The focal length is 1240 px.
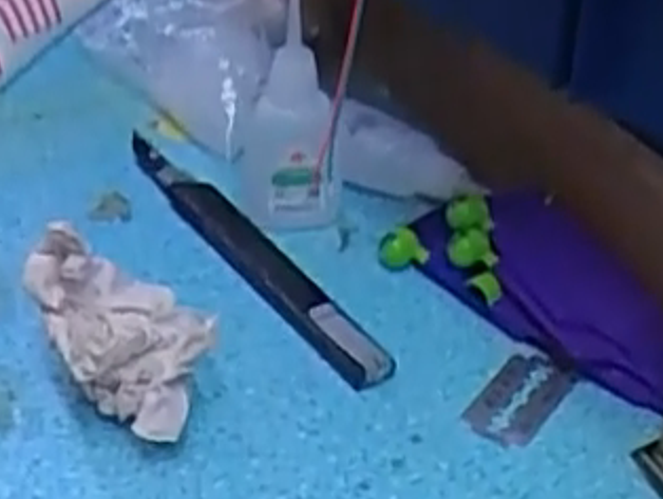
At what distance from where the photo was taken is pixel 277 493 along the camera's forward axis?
0.347 m

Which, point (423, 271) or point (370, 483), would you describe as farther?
point (423, 271)

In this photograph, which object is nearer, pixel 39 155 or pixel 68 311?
pixel 68 311

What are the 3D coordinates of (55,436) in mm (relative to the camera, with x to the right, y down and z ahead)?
(-82, 55, 363)

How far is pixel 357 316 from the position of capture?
40.0 cm

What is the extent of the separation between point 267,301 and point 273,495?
0.085 meters

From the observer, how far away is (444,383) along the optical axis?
385 mm

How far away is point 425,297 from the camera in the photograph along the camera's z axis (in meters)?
0.412

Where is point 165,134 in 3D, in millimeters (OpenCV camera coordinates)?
(-66, -46, 496)

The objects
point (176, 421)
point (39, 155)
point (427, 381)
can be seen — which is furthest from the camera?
point (39, 155)

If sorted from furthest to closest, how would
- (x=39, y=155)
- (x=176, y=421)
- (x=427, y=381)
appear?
(x=39, y=155), (x=427, y=381), (x=176, y=421)

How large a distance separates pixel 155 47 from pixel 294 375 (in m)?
0.186

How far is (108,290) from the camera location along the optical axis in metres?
0.357

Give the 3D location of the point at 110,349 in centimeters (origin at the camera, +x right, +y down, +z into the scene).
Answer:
(-6.2, 2.8, 34.9)

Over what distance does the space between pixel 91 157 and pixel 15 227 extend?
0.054 meters

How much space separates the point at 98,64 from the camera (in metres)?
0.526

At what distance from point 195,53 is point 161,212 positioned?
0.074m

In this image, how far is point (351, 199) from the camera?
0.457 metres

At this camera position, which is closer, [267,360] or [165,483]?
[165,483]

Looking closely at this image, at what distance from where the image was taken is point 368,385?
0.379 meters

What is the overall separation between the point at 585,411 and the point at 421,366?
52 millimetres

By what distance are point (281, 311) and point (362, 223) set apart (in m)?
0.058

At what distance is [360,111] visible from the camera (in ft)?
1.519
